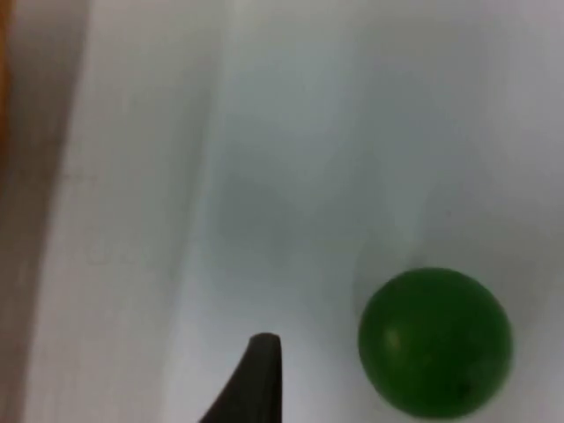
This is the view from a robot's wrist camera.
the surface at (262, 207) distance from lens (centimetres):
18.7
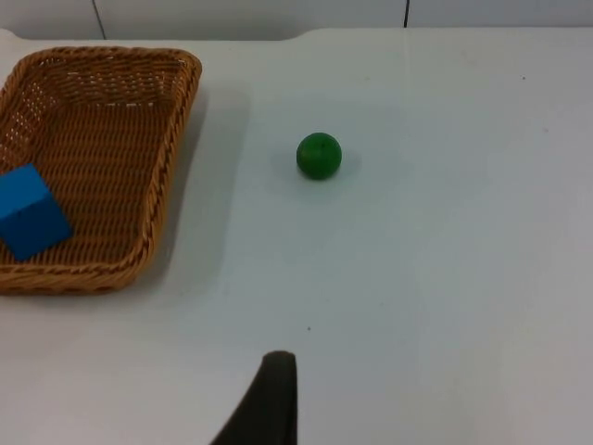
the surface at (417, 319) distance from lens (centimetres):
44.6
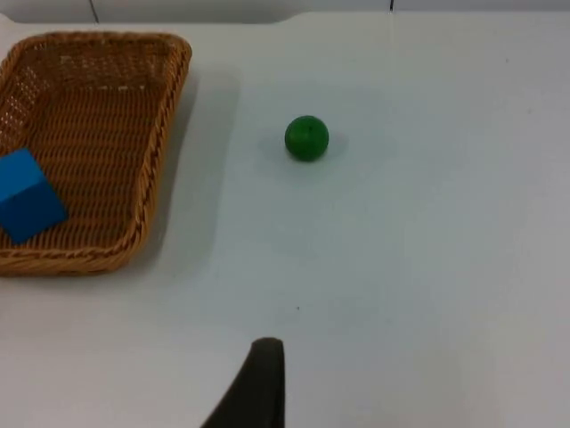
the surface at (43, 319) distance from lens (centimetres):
44.5
